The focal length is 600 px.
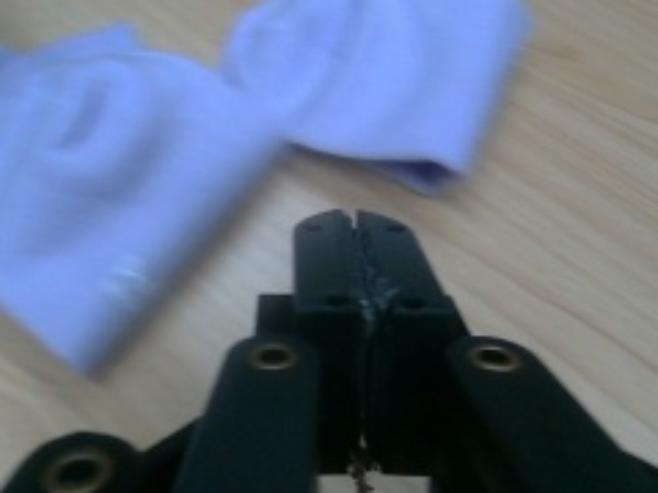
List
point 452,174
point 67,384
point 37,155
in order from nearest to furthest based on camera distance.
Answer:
point 67,384 → point 37,155 → point 452,174

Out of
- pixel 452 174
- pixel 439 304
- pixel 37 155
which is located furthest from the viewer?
pixel 452 174

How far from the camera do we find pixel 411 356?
77 millimetres

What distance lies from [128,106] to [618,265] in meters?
0.149

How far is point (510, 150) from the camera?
0.653 ft

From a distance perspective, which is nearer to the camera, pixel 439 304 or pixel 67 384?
pixel 439 304

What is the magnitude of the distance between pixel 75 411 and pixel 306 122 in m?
0.101

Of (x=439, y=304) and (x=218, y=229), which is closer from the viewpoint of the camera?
(x=439, y=304)

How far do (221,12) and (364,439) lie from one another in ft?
0.575

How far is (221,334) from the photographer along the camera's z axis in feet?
0.495

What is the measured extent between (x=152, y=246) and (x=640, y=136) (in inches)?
6.60

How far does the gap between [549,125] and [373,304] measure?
0.501ft

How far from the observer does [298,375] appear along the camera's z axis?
6.8 centimetres

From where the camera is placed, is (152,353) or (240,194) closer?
(152,353)

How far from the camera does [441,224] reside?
179 millimetres

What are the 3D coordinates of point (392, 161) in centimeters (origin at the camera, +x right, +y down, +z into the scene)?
(1.9, -2.6, 18.4)

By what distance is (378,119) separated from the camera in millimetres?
176

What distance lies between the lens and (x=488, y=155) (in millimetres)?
196

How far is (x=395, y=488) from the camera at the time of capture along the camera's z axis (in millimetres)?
138

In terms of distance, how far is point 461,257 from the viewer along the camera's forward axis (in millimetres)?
174

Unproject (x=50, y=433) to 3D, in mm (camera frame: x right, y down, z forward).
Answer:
(-63, 43, 132)

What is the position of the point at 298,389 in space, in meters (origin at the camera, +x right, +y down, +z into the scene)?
(-0.003, 0.016, 0.066)

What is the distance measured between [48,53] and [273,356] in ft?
0.500
